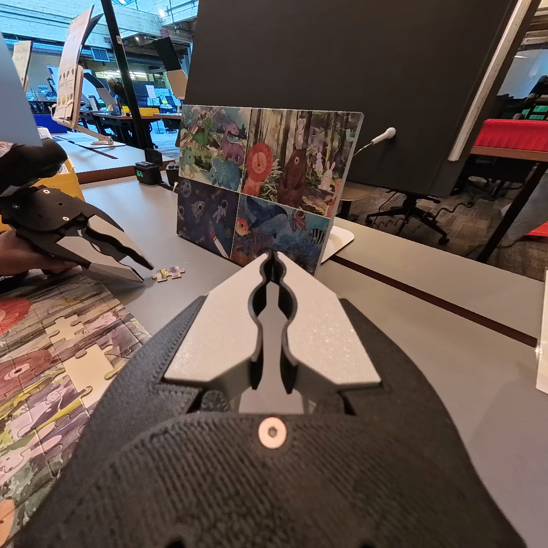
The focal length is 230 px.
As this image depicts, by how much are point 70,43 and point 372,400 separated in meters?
1.65

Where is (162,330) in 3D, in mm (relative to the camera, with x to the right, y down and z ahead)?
(-38, 19, 79)

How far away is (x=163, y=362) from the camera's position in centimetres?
6.9

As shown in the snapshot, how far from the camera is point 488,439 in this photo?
190 mm

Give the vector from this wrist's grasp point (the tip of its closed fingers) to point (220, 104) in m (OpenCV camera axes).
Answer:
(-0.088, -0.265, 0.226)

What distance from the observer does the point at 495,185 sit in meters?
3.25

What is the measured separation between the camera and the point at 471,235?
2.04m

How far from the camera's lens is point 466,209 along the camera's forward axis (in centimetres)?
255.6

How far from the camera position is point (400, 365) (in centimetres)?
6.8

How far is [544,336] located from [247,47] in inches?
21.70

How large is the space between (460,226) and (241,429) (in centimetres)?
282.5

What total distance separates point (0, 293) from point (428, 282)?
61.3cm

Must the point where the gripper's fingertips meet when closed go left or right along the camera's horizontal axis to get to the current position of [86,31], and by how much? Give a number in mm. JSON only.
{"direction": "left", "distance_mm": 737}

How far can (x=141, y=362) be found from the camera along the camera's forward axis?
0.07m

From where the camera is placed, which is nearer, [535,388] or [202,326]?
[202,326]

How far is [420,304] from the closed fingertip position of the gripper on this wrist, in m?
0.27

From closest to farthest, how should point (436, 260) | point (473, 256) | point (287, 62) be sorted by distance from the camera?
point (287, 62)
point (436, 260)
point (473, 256)

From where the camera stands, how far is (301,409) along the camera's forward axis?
20.5 cm

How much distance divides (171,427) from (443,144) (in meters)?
0.32

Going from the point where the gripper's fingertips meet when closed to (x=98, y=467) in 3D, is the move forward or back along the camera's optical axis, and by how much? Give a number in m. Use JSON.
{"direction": "back", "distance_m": 0.105}

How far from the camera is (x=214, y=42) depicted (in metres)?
0.37

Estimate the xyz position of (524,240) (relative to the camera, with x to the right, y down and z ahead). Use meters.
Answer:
(2.147, -0.285, 1.969)

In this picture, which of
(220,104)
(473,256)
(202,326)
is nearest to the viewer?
(202,326)

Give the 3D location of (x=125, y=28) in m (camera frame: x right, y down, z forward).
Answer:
(-3.203, -5.283, 4.957)

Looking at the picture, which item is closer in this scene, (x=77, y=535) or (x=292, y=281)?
(x=77, y=535)

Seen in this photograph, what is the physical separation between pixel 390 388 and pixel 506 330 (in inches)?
13.35
